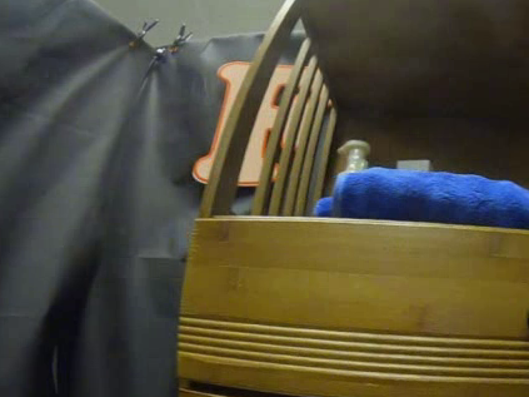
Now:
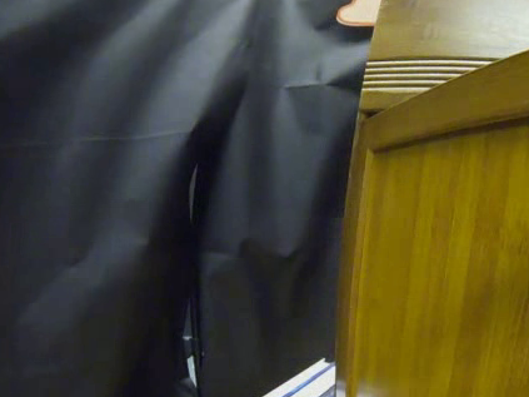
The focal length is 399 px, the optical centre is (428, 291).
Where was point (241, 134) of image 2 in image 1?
[97, 311]
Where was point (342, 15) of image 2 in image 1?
[198, 170]
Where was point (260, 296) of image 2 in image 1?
out of view
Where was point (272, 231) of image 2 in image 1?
out of view
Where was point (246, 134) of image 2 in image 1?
[103, 310]
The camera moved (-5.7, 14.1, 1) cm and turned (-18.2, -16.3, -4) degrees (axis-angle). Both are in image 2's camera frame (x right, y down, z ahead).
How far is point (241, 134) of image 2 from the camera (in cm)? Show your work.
In image 1: (97, 311)
Lens distortion: too large to triangulate
Estimated depth ≈ 62.1 cm
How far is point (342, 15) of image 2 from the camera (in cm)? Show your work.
In image 1: (198, 170)
Lens distortion: too large to triangulate
Estimated depth ≈ 60.6 cm
